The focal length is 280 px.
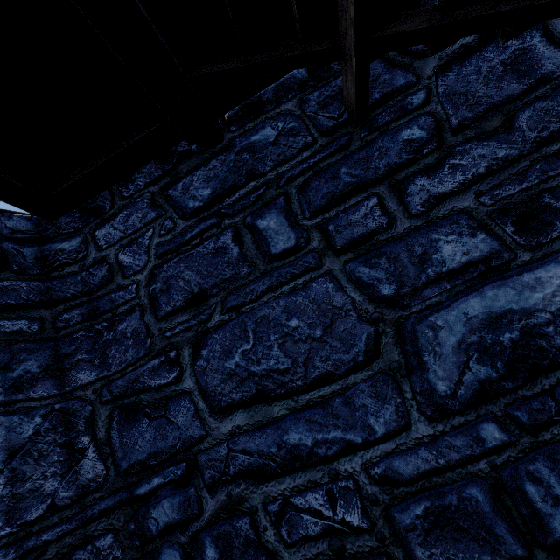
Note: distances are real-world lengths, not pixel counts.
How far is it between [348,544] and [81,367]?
83.5 inches

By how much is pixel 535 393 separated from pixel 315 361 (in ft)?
3.72

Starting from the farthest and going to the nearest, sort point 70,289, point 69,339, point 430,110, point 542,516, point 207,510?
point 70,289 > point 69,339 > point 430,110 > point 207,510 > point 542,516

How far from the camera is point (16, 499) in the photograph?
164 centimetres

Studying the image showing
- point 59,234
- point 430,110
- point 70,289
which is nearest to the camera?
point 430,110

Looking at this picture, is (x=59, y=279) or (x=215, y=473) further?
(x=59, y=279)

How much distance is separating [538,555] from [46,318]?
333cm

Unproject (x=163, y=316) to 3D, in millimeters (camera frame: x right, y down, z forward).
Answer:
(-888, 276, 2129)

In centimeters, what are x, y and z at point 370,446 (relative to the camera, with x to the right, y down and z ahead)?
(51, 93, 157)

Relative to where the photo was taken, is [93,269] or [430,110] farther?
[93,269]

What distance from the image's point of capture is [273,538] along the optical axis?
1.59 meters

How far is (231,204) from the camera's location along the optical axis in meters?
2.21

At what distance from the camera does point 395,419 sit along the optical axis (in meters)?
1.57

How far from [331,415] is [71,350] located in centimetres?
201

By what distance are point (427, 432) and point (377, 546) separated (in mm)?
632

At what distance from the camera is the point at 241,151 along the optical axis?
2305 millimetres

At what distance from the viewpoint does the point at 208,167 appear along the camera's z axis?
2.36m

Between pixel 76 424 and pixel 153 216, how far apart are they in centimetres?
166

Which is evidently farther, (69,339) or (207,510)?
(69,339)

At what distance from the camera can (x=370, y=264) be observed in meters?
1.81

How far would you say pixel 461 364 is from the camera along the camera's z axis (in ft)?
5.08

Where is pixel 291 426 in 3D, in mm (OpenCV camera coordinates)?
(72, 891, 1703)

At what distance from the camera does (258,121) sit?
7.65 ft
